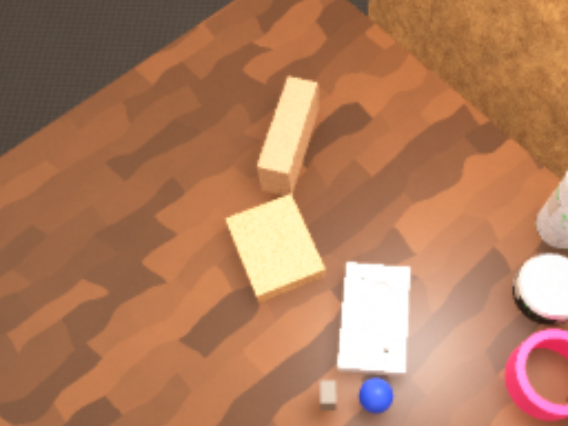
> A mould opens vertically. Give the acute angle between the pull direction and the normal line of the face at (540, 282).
0 deg.
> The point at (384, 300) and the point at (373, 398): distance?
5.0 inches.
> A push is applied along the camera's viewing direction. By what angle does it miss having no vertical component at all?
63 deg.
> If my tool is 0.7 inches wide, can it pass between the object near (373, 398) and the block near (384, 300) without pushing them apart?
No.
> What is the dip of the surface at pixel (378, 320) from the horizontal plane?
0 deg.
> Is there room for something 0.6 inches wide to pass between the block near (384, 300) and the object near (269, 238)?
Yes.
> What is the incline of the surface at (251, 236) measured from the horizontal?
0 deg.
